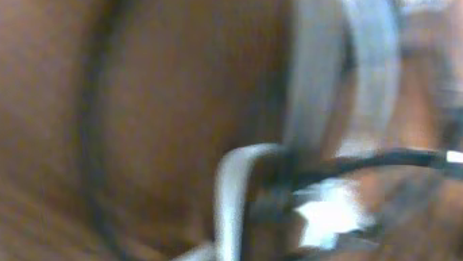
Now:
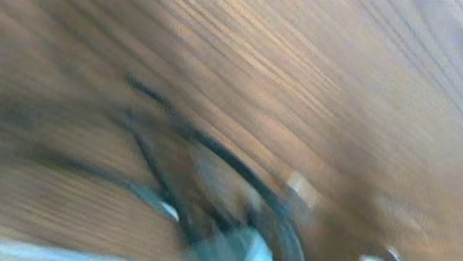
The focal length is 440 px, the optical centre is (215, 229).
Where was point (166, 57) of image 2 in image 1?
out of view
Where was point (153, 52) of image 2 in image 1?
out of view
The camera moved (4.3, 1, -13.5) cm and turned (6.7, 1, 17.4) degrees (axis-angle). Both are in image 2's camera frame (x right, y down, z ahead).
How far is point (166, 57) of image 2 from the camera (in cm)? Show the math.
Match in image 1: out of view, so can't triangulate
Depth ≈ 27.5 cm
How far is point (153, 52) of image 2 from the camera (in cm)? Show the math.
Match in image 1: out of view, so can't triangulate
Depth ≈ 27.0 cm
